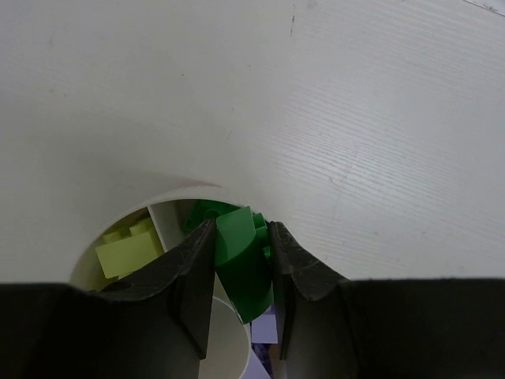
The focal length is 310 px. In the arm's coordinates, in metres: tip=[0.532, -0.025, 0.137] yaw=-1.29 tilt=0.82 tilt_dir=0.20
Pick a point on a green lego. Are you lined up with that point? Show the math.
Green lego: at (129, 249)
Where the gripper would land, going straight down: (242, 227)
Offset right in the picture ≈ -0.062 m
Offset up in the picture ≈ -0.016 m
Picture right, in the arm's axes = (cos(yaw), sin(yaw)) = (cos(-1.29), sin(-1.29)) = (0.277, -0.961)
Picture up, in the arm's axes = (-sin(yaw), cos(yaw)) = (0.961, 0.277)
Move = offset right * picture right + offset up * picture up = -0.062 * (0.277, -0.961) + (-0.016) * (0.961, 0.277) = (-0.033, 0.055) m
New position = tip + move = (0.532, -0.025) + (-0.033, 0.055) = (0.499, 0.030) m
Distance to move = sqrt((-0.033)^2 + 0.055^2) = 0.064 m
Lined up (within 0.02 m)? 0.064 >= 0.02, so no
